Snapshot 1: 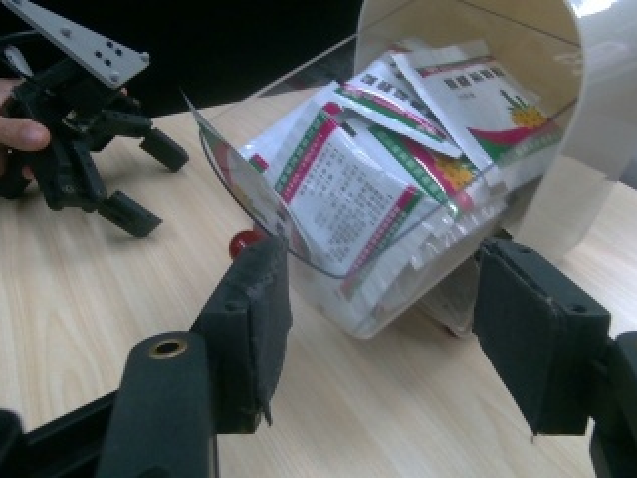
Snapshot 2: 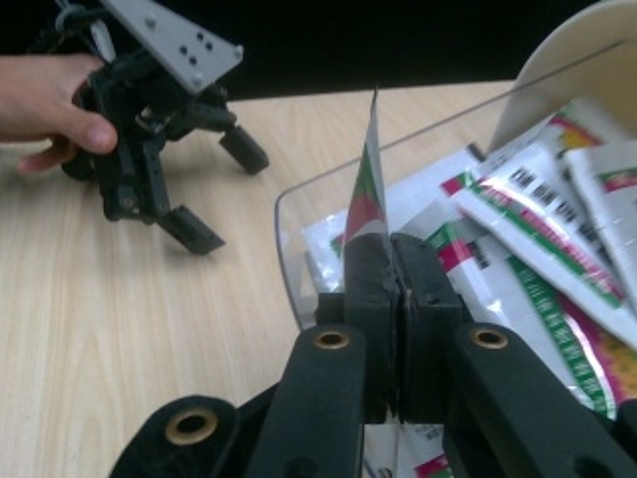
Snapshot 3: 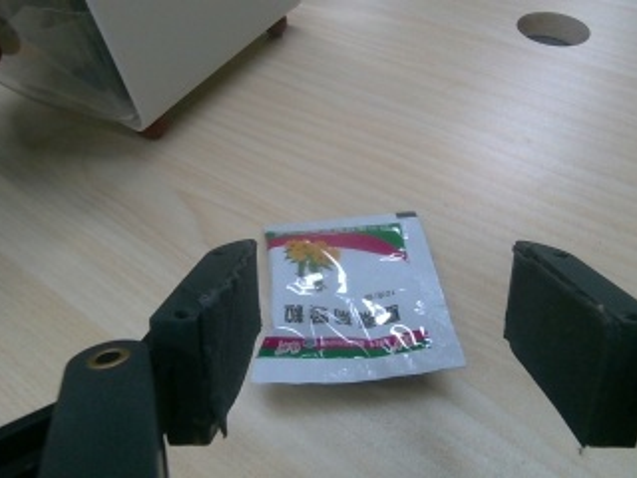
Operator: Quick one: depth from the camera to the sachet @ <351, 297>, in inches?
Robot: approx. 6.4 inches
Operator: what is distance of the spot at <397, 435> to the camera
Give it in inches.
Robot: approx. 5.6 inches
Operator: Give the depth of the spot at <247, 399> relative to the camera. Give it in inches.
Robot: approx. 6.1 inches
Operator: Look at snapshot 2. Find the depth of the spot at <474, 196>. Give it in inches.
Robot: approx. 5.5 inches
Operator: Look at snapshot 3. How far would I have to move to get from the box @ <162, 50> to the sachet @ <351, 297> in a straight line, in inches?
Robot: approx. 5.9 inches
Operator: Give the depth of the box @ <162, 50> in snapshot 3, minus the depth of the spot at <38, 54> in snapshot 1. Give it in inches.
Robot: -4.3 inches
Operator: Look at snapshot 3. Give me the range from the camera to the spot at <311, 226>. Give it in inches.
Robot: approx. 7.7 inches
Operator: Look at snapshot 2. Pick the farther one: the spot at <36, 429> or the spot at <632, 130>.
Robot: the spot at <36, 429>
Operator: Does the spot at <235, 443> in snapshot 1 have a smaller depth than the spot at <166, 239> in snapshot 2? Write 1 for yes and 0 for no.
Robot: 1
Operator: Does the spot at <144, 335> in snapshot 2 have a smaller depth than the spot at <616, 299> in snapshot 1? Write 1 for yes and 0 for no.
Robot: 1
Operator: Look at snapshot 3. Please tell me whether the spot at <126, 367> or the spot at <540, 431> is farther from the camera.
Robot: the spot at <540, 431>
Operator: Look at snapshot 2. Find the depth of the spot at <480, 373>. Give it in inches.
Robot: approx. 2.4 inches
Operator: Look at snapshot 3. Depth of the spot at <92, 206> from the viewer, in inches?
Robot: approx. 8.5 inches
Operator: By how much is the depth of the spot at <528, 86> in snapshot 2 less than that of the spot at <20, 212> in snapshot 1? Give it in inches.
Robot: 7.5 inches
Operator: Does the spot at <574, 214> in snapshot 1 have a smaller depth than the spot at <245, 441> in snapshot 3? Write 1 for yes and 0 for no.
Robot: 0
